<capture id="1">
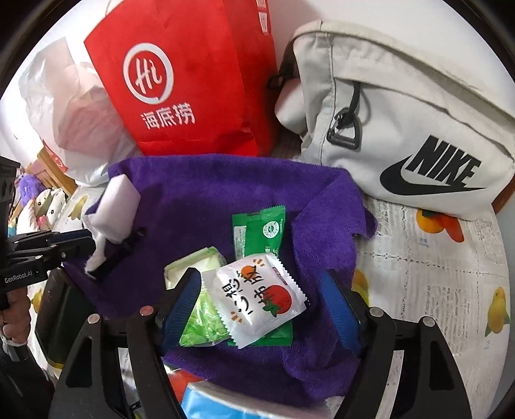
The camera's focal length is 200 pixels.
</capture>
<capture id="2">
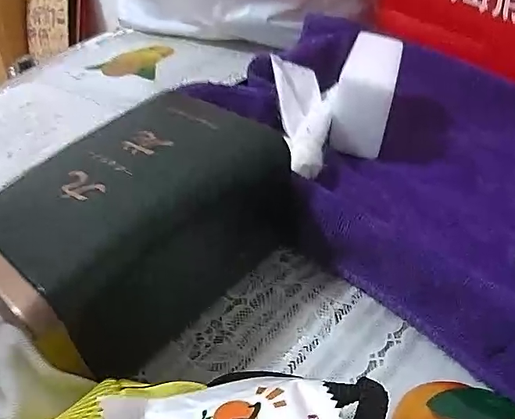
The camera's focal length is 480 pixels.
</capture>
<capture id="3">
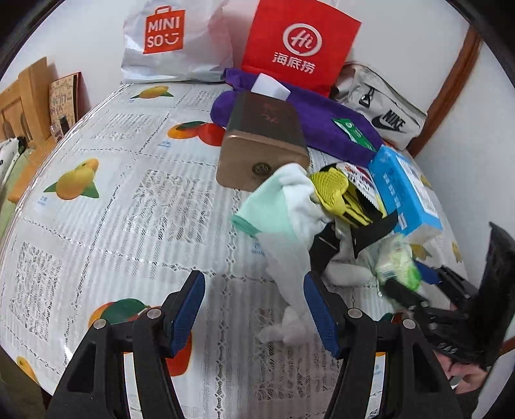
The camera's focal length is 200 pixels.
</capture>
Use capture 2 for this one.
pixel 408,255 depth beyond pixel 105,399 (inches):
2.6
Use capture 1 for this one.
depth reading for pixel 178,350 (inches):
4.6
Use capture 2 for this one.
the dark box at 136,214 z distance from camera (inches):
6.1
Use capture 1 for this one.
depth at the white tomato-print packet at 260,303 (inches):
5.2
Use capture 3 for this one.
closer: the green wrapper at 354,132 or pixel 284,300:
pixel 284,300
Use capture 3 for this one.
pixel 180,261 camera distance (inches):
5.7
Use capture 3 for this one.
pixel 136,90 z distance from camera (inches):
10.9
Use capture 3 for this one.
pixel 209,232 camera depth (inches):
6.5
